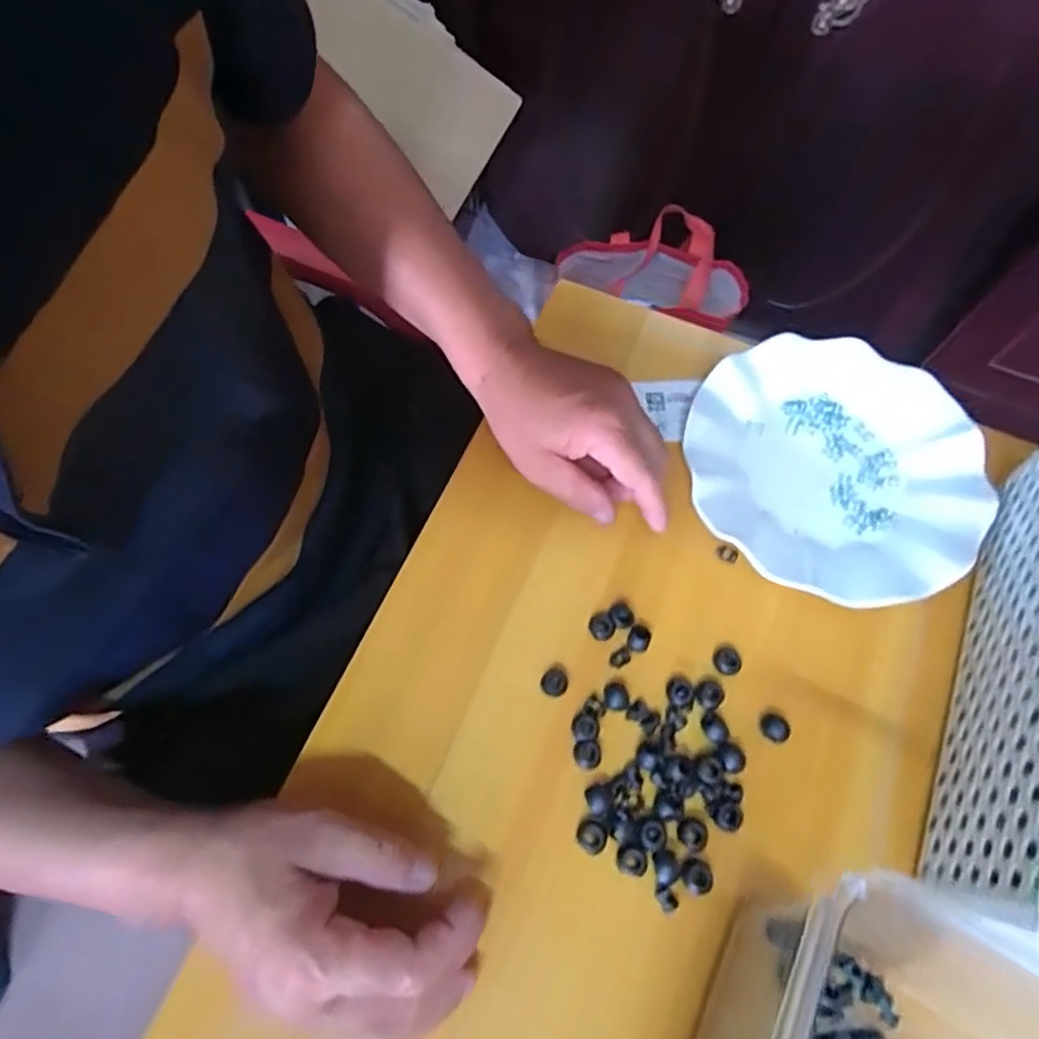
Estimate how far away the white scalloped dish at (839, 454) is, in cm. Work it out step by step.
Opposite edges: (691, 493), (997, 495)
Real size ≈ 20.0 cm
Size in pixels = √((997 − 691)² + (495 − 493)²) = 306 px
Focal length ≈ 650 px
Distance = focal length × real size ÷ size in pixels = 650 × 20.0 ÷ 306 = 42.5 cm
